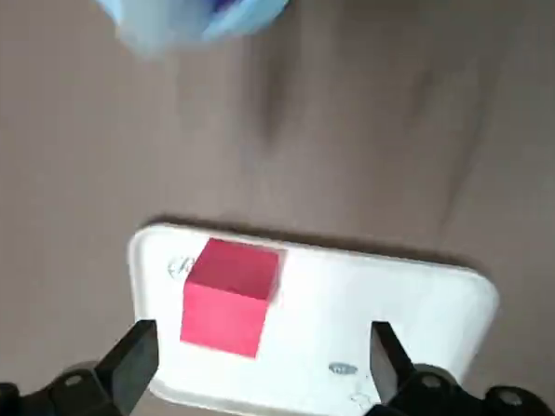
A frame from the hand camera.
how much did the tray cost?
can't tell from the photo
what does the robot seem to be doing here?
it looks like the gripper is either about to pick something up or has just put it down.
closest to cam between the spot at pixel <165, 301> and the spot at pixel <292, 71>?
It's the spot at pixel <292, 71>.
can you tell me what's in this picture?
a pinkish-red block sits on a white tray on a brownish surface, with dark gripper fingers at the bottom and something blurry and light blue at the top.
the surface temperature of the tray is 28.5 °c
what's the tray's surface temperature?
28.5 °c
